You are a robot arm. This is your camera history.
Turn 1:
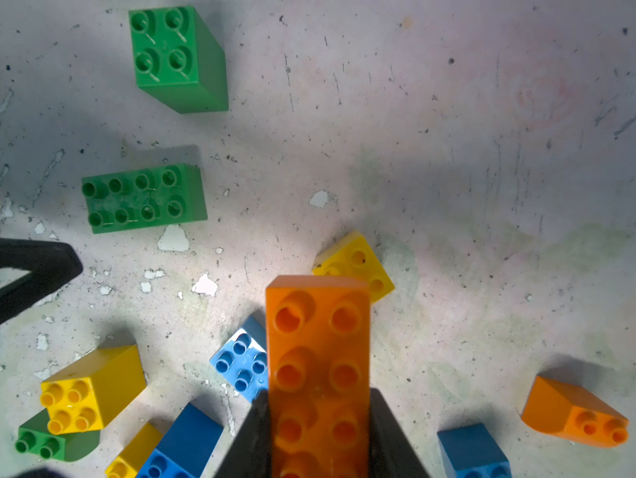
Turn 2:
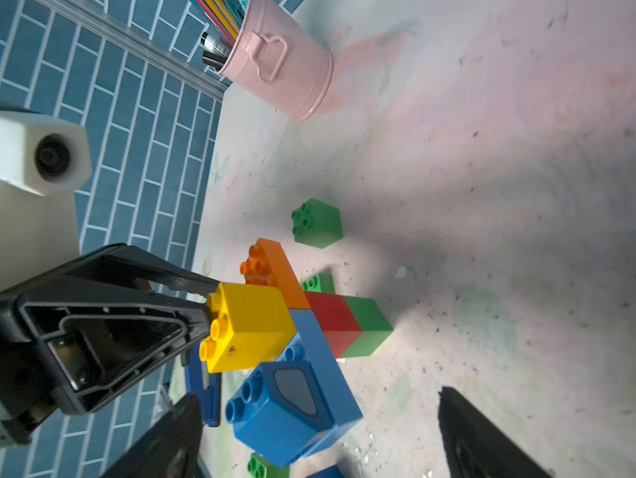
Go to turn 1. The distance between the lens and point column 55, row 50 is 0.171 meters.
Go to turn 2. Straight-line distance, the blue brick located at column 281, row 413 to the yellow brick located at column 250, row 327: 0.040 meters.
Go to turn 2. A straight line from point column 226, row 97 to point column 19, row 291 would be 0.695 meters long.
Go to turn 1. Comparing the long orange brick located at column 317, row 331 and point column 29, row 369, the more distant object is point column 29, row 369.
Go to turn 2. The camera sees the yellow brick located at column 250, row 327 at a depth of 0.133 meters.
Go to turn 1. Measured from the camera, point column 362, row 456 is 0.077 meters away.
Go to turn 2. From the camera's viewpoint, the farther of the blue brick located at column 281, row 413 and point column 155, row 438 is the blue brick located at column 281, row 413.
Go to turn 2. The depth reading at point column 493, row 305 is 0.168 meters.
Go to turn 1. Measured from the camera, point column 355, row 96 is 0.168 meters away.
